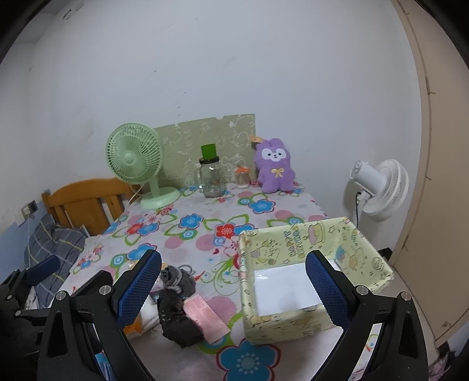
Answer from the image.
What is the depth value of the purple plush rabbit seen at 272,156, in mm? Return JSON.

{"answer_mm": 632}

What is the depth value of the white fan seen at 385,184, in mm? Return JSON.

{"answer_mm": 549}

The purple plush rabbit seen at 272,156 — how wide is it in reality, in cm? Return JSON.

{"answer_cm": 12.0}

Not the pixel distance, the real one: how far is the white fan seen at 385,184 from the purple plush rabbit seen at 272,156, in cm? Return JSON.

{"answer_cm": 50.0}

